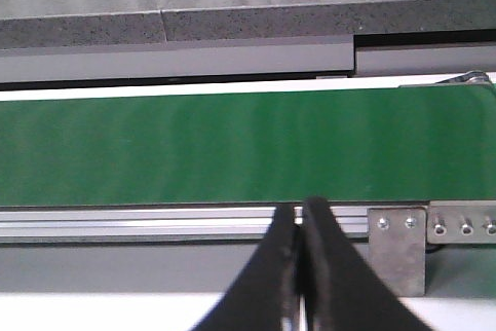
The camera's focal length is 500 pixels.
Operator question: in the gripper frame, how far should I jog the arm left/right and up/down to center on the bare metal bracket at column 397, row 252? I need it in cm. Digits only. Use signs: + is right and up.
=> [5.7, -12.2]
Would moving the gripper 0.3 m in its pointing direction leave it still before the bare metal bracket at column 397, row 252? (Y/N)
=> N
